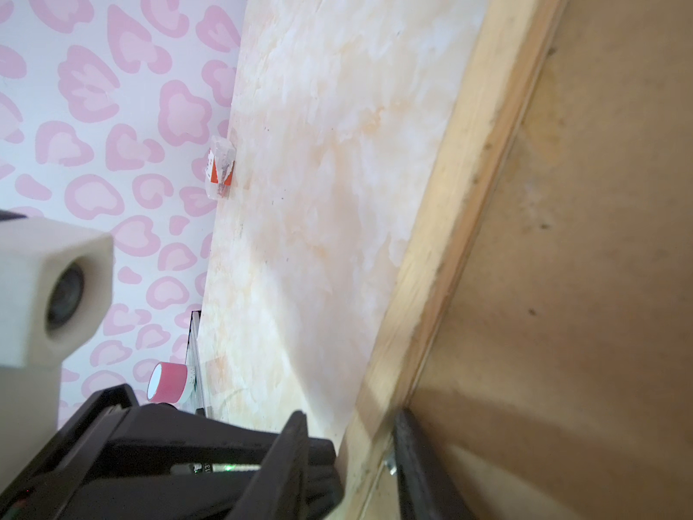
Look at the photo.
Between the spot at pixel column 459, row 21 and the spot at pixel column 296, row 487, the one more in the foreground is the spot at pixel column 296, row 487.
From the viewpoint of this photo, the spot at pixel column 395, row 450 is 9.2 centimeters away.
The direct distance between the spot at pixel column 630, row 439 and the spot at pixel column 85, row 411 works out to 17.5 centimeters.
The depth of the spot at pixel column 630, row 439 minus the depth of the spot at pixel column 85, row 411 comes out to -6.7 centimeters.
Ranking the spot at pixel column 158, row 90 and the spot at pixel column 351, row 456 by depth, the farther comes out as the spot at pixel column 158, row 90.
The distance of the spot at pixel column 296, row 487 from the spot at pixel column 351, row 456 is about 3.2 centimeters.
